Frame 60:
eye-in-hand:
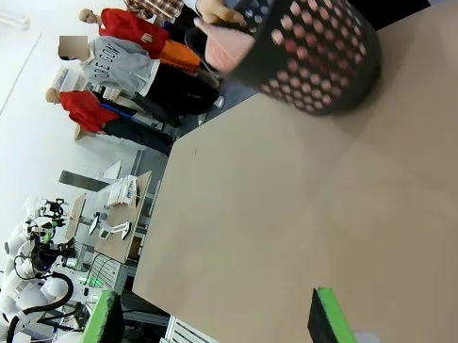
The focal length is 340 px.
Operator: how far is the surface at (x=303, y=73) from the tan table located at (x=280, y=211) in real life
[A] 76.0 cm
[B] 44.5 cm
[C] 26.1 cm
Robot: [C] 26.1 cm
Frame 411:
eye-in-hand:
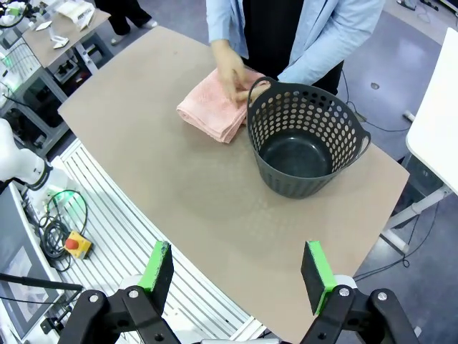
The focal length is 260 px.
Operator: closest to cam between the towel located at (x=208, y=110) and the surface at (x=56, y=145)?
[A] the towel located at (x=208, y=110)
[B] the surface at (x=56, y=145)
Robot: [A] the towel located at (x=208, y=110)
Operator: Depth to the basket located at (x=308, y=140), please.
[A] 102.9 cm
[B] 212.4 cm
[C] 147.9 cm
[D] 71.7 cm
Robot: [D] 71.7 cm
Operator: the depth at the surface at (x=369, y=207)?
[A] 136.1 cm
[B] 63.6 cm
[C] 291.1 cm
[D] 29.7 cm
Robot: [B] 63.6 cm
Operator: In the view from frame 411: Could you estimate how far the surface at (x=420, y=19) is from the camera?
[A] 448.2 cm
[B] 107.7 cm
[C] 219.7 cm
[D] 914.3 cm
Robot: [C] 219.7 cm
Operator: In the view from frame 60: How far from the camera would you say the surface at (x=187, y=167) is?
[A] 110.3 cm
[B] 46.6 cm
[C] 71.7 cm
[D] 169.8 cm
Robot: [A] 110.3 cm
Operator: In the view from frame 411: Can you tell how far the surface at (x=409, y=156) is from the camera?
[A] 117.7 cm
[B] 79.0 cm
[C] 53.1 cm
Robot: [A] 117.7 cm
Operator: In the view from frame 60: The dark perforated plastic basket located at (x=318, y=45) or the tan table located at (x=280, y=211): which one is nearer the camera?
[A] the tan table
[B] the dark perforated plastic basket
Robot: [B] the dark perforated plastic basket
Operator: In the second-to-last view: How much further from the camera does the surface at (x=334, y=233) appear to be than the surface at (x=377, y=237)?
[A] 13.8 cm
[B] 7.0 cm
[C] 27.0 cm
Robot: [B] 7.0 cm
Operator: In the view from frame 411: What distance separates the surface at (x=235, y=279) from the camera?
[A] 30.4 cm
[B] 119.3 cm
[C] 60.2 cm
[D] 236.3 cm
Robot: [C] 60.2 cm
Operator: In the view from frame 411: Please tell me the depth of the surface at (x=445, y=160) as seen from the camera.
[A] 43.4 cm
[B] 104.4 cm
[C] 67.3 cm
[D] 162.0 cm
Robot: [C] 67.3 cm
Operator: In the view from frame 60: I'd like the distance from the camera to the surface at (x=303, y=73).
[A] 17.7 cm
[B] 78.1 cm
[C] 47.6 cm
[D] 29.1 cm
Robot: [C] 47.6 cm
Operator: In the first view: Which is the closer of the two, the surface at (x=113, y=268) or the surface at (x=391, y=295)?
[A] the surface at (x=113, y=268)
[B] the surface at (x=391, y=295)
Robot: [B] the surface at (x=391, y=295)
